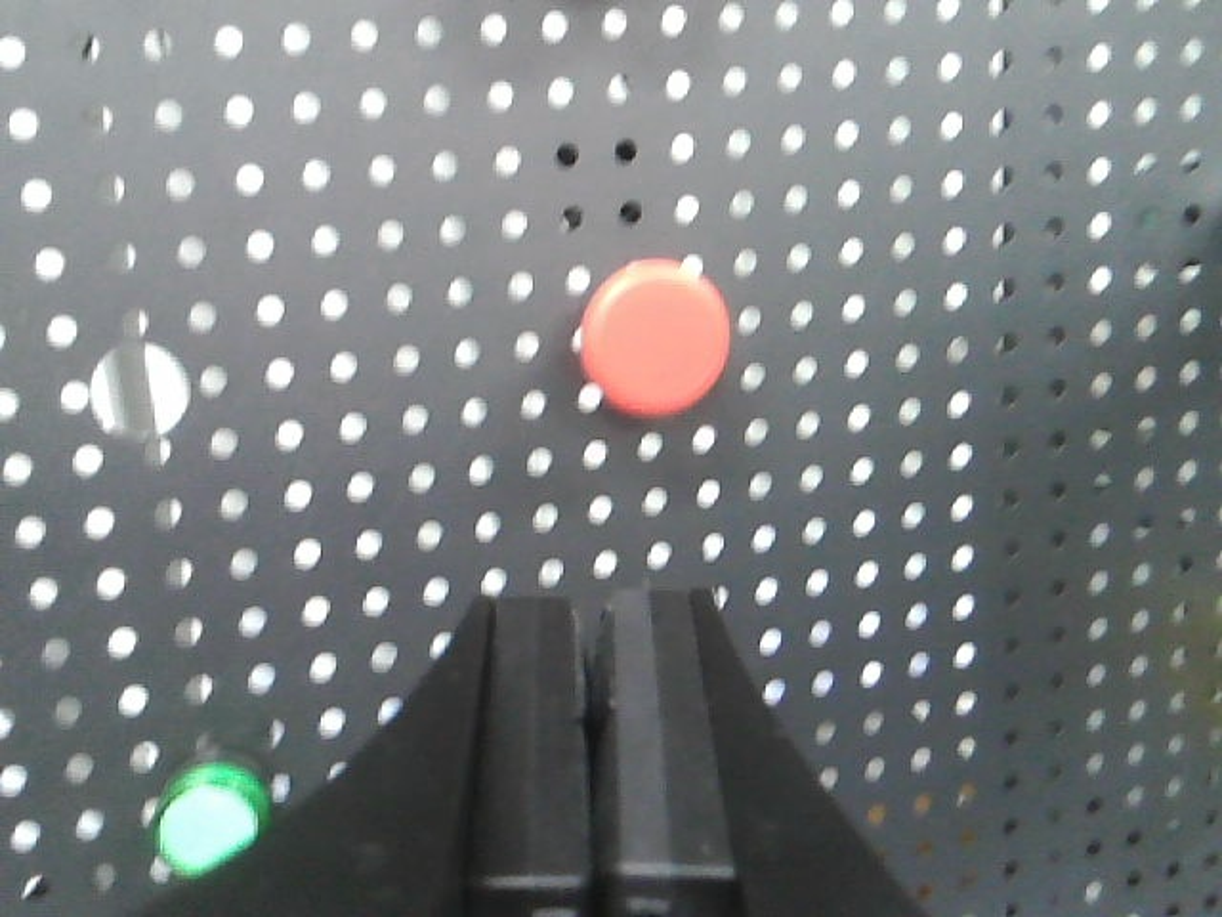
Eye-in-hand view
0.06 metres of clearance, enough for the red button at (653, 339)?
Yes
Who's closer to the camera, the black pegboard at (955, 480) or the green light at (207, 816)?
The green light, I think.
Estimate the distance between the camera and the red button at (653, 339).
Close to 0.244 metres.
